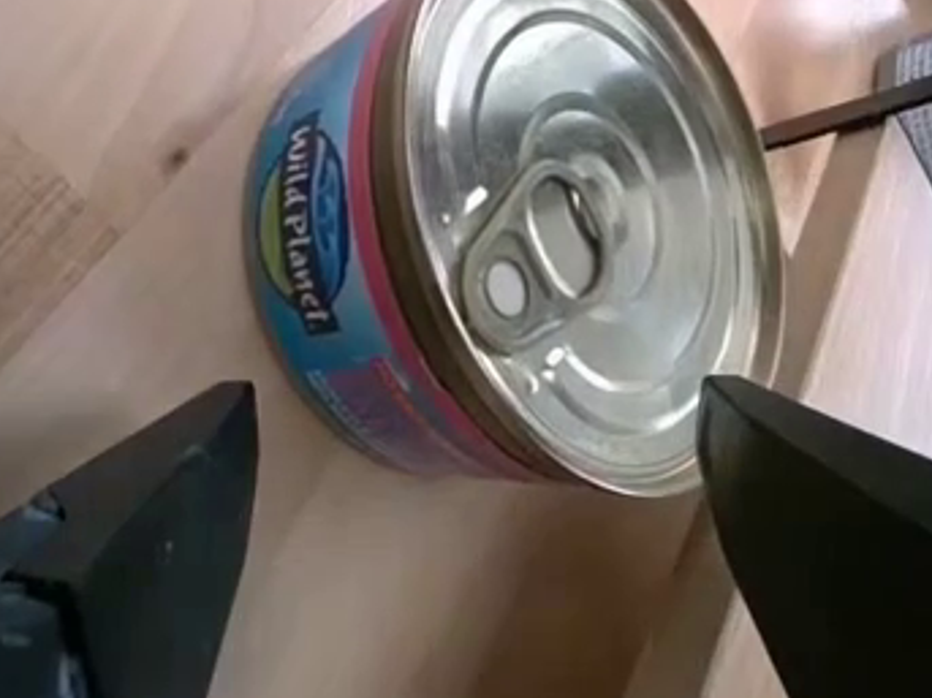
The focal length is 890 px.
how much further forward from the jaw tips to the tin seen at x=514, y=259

18 mm.

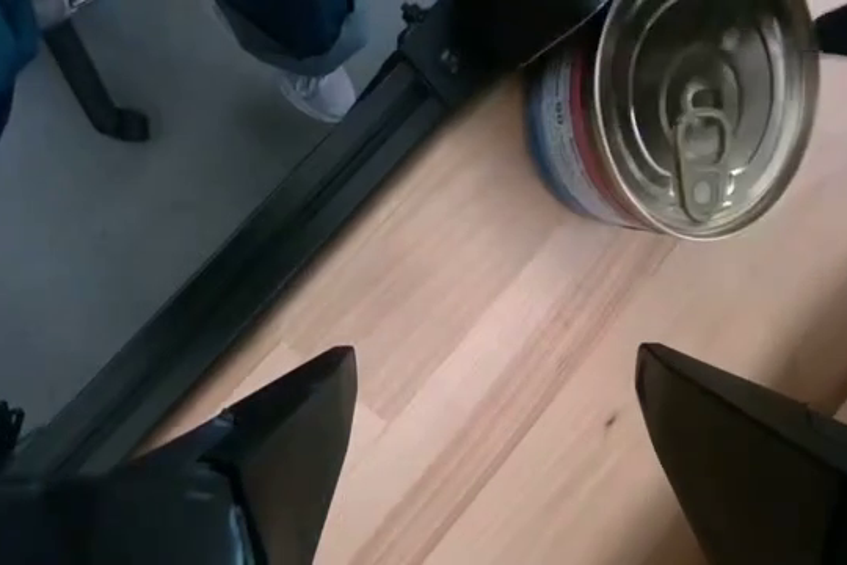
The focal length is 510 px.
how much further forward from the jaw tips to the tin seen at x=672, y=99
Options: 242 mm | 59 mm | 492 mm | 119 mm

59 mm

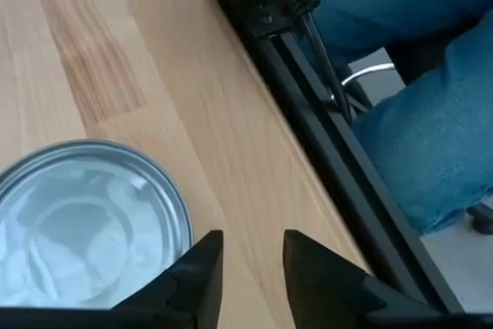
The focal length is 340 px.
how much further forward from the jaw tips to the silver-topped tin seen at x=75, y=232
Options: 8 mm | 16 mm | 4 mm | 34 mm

34 mm

